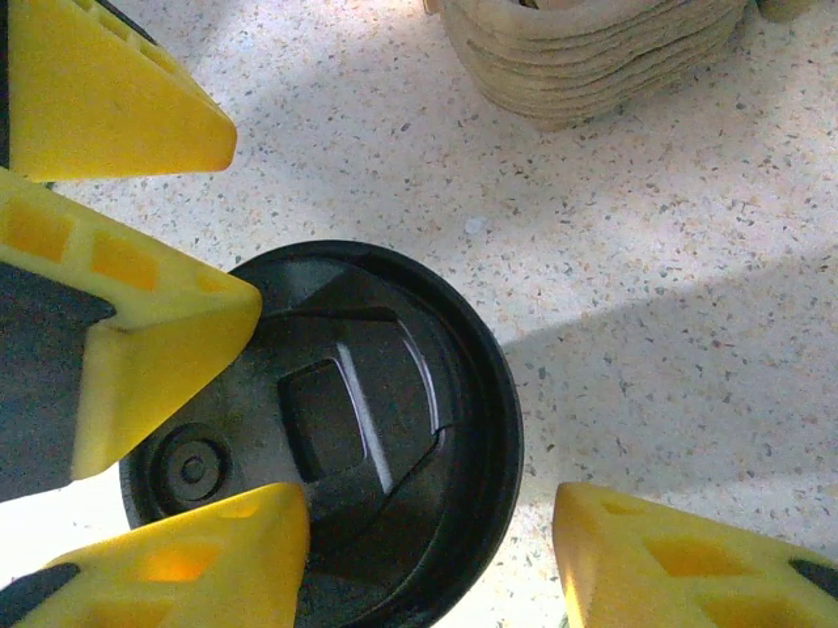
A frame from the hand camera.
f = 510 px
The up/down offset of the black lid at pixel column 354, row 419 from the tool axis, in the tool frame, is 12 millimeters up.
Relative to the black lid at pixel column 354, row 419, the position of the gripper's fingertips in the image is lower.
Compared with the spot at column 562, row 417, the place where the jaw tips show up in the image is lower.
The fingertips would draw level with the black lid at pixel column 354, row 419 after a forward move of 11 millimeters.
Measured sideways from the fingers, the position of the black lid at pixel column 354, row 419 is 14 millimeters to the left.
